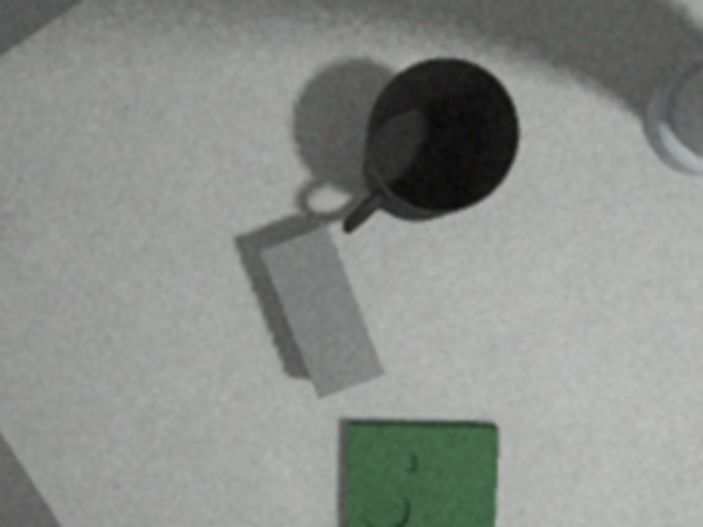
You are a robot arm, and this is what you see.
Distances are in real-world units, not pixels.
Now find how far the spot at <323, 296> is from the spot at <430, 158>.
About 14.9 cm.

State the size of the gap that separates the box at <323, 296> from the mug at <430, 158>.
About 0.9 cm.

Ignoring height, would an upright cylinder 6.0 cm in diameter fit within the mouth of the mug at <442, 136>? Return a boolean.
True

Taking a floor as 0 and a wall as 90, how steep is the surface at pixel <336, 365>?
About 0 degrees.

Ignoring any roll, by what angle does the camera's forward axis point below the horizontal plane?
About 89 degrees.

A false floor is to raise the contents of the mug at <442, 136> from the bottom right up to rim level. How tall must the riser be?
About 10.8 cm.

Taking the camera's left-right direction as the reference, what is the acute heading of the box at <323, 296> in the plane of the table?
About 69 degrees.

